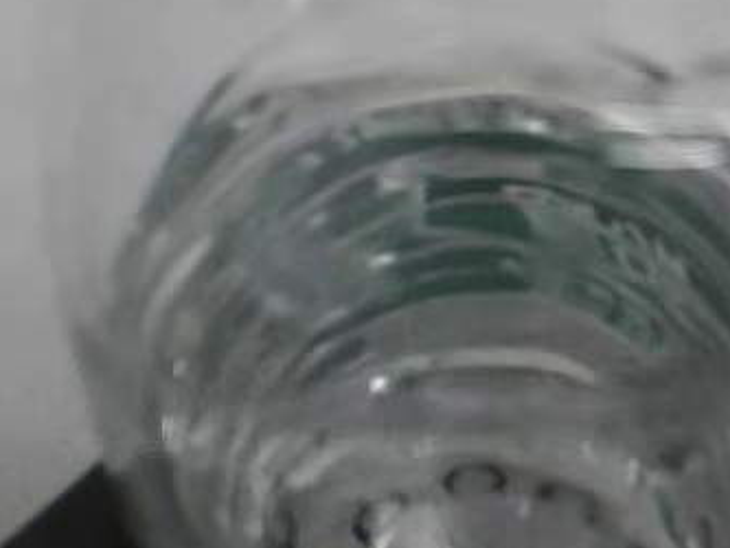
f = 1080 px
Behind the bottle located at (x=520, y=200), at a greater camera distance, sits the spot at pixel (x=487, y=9), by 8.9 centimetres.
The spot at pixel (x=386, y=66) appears at a camera distance of 27.3 centimetres.
The camera is separated from the spot at pixel (x=137, y=187) by 23.6 centimetres.
